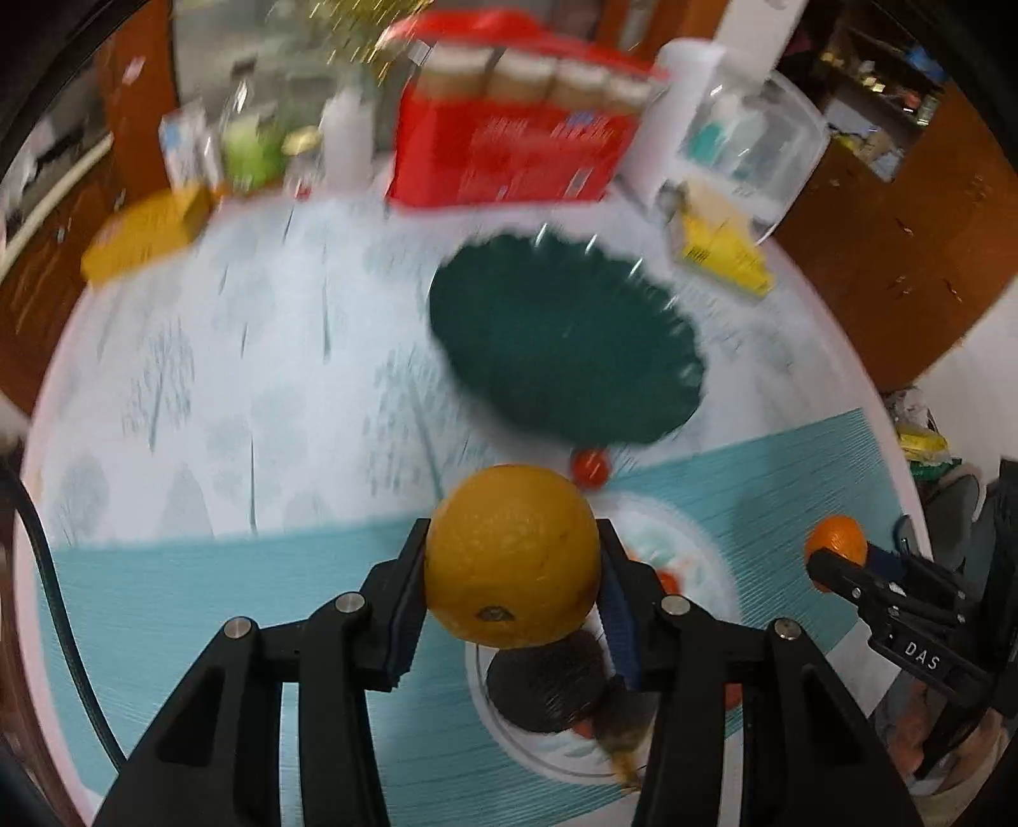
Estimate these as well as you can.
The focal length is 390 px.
(1) Once the photo is flipped top to bottom, which side of the frame holds the bottle located at (348, 119), left or right?
Solution: Left.
(2) Two claims: the orange located at (514, 544) is to the left of the bottle located at (348, 119), or the orange located at (514, 544) is to the right of the bottle located at (348, 119), from the camera's view. Which direction appears in the false claim: right or left?
Solution: Left.
(3) If depth is the z coordinate along the optical axis, pointing away from the lens, is the depth of the bottle located at (348, 119) lower than that of the orange located at (514, 544)?
Solution: No.
